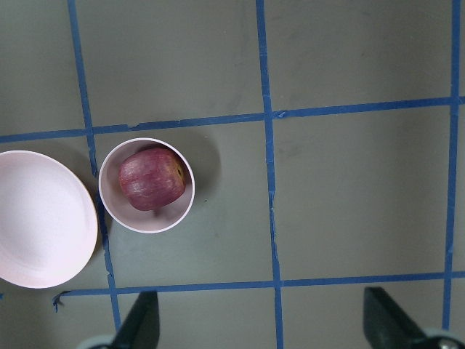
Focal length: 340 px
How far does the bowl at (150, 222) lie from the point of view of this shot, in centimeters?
approx. 44.0 centimeters
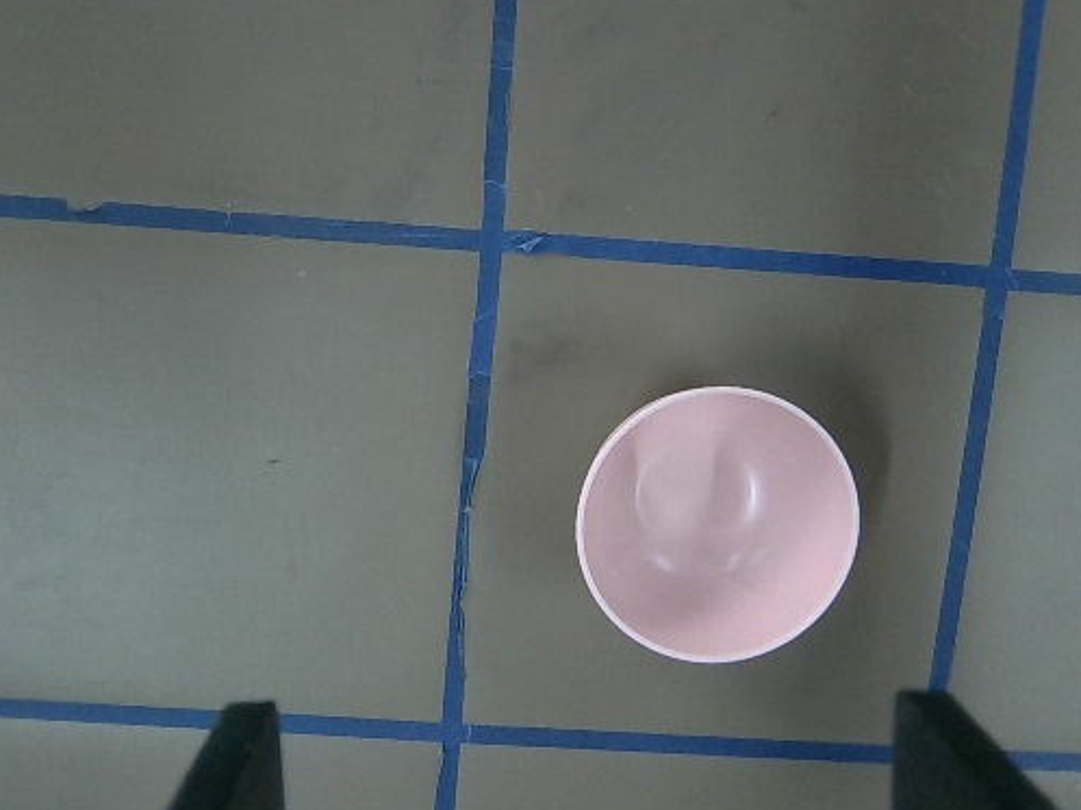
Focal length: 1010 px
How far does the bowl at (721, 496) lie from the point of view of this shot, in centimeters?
approx. 47.4 centimeters
